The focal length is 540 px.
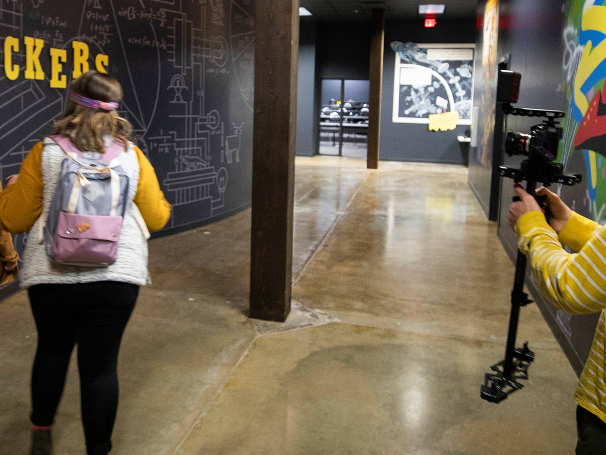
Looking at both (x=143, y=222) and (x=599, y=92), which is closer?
(x=143, y=222)

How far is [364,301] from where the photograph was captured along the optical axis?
164 inches

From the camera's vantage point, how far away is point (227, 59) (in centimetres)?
643

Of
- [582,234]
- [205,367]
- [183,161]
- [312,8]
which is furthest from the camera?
[312,8]

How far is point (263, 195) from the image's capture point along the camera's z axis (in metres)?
3.57

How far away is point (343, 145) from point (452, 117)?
12.0 ft

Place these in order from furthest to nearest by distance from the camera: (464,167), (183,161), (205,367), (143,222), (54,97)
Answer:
1. (464,167)
2. (183,161)
3. (54,97)
4. (205,367)
5. (143,222)

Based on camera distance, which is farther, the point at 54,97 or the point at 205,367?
the point at 54,97

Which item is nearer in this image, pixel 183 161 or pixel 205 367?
pixel 205 367

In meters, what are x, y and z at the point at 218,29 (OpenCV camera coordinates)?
(-1.02, -2.40, 6.13)

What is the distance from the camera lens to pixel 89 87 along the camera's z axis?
65.0 inches

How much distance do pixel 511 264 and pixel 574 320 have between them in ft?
6.68

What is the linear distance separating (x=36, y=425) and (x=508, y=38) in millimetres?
6080

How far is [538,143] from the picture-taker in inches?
64.9

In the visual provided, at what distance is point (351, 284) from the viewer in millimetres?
4534

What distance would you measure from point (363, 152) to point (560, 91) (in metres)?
11.5

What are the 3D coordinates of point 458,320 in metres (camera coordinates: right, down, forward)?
(1.02, 0.59, 3.91)

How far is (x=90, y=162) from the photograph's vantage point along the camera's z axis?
1650 millimetres

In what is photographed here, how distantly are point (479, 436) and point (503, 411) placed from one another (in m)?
0.29

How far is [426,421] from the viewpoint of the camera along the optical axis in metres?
2.72

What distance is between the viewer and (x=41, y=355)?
190 cm

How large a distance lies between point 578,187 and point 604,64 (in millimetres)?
791

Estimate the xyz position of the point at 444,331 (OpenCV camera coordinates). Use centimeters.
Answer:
(88, 64, 371)
